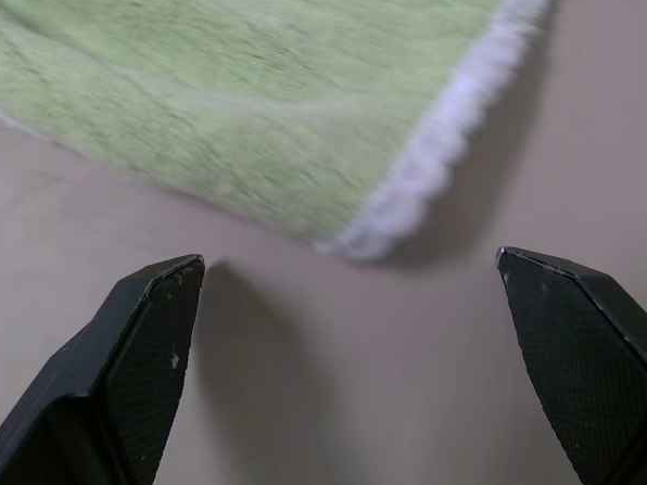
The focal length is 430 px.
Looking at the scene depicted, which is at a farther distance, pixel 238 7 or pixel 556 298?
pixel 238 7

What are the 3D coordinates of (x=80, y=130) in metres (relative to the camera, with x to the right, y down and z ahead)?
(-0.059, -0.027, 0.102)

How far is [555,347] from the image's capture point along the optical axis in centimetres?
8.0

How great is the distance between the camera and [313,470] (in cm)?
9.2

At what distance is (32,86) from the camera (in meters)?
0.103

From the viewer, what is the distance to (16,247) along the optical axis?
0.357ft

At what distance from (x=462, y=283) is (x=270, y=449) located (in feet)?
0.186

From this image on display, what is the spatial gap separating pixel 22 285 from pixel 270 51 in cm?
8.8

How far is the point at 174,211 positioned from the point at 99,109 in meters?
0.031

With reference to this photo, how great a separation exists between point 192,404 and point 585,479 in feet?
0.248

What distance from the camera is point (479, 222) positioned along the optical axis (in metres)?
0.102

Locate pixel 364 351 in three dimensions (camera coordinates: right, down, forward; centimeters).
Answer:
(0.9, 2.5, 9.8)

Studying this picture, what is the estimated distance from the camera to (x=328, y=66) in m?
0.109

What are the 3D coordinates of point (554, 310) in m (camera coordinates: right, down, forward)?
(0.043, 0.013, 0.080)

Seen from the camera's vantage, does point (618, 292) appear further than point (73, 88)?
No

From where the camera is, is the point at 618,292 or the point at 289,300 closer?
the point at 618,292

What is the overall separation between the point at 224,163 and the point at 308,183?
0.019m

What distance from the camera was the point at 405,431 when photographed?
94mm

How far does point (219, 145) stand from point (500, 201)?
0.067 m

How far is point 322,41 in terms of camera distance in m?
0.113

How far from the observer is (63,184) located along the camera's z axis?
10.6 cm
